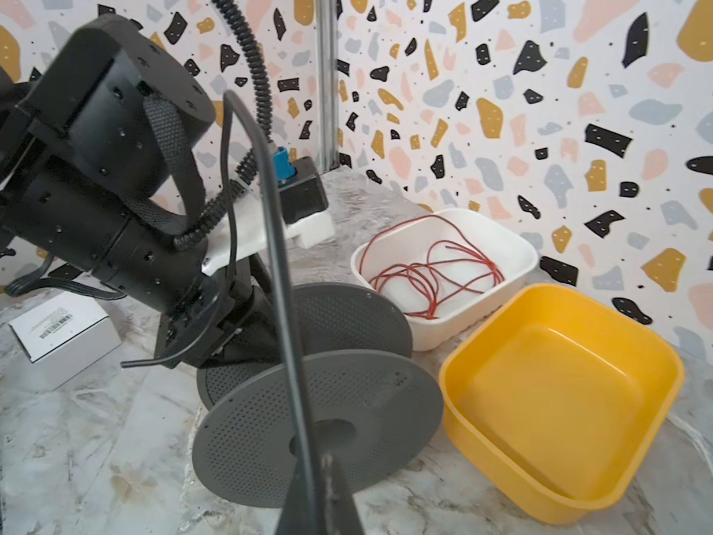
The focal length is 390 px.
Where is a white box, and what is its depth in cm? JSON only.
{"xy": [66, 332], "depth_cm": 47.5}
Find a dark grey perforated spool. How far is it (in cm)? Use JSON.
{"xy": [375, 395], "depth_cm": 26.9}
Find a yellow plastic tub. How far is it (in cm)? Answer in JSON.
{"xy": [560, 383], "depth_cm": 45.0}
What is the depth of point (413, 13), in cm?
63.5
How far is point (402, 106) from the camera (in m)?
0.721
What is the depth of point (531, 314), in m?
0.499
